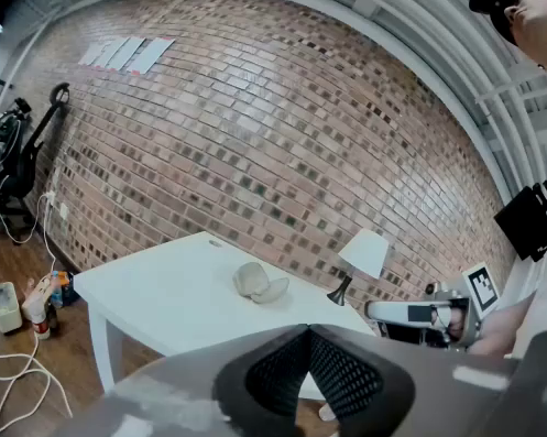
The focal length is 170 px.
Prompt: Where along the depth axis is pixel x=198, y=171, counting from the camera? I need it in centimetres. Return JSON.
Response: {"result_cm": 74.9}

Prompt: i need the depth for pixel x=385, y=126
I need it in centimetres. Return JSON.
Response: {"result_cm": 75.2}

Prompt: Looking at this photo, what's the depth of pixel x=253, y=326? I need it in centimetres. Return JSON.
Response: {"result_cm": 30.0}

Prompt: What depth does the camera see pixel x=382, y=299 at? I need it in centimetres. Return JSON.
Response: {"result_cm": 77.0}

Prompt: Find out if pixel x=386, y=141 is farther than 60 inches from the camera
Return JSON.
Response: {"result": false}

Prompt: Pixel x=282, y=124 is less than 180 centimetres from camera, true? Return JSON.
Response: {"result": true}

